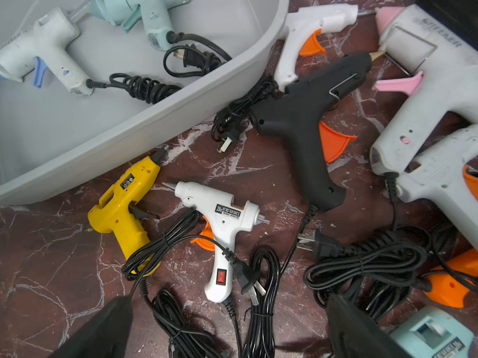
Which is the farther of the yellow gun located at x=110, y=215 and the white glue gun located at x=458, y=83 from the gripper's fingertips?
The white glue gun.

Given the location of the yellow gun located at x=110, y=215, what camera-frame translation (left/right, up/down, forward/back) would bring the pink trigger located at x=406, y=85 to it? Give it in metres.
0.342 m to the left, 0.137 m down, 0.031 m forward.

